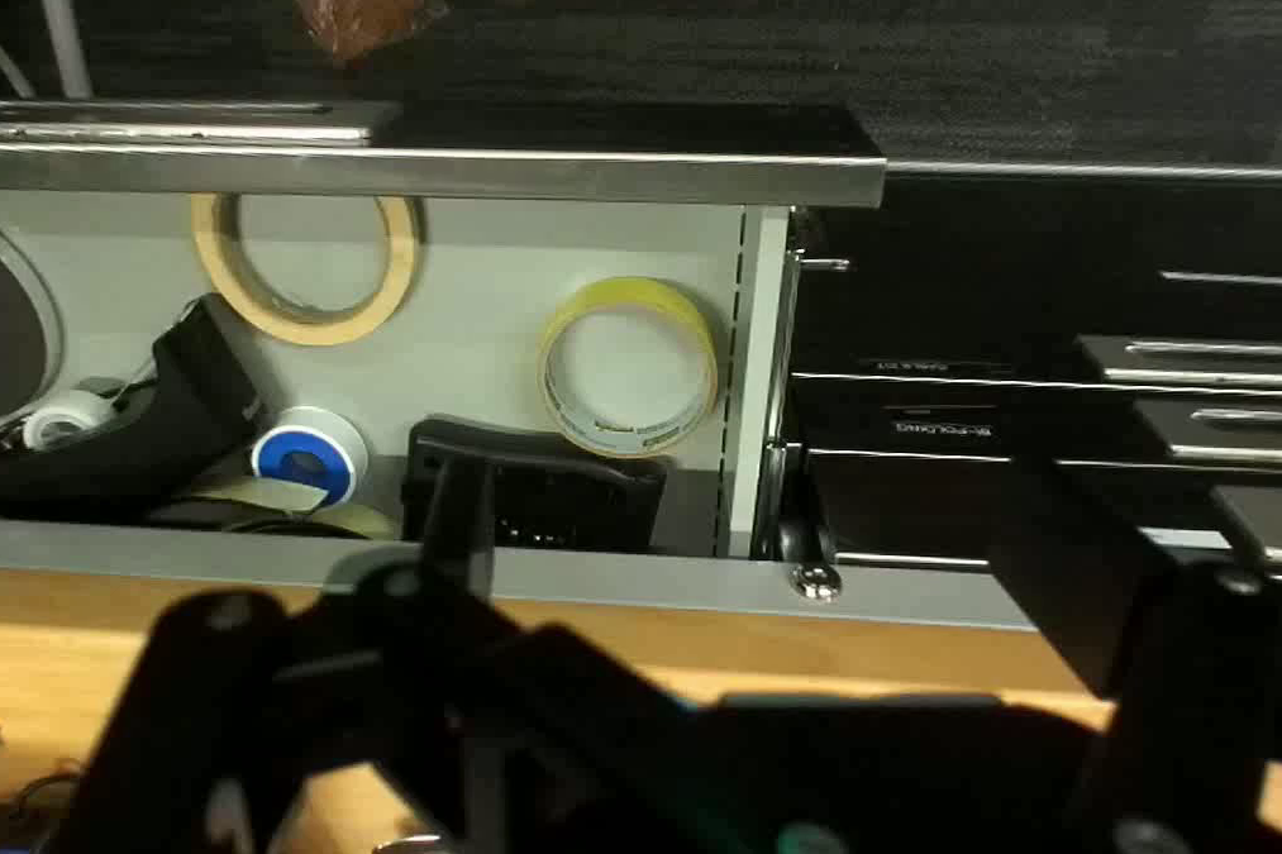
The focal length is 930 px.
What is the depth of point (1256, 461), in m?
0.477
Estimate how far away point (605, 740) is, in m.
0.081
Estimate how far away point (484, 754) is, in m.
0.095
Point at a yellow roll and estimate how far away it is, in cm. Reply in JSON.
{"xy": [634, 296], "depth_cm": 42.8}
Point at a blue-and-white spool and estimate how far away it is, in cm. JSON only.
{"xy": [308, 452], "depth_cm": 50.2}
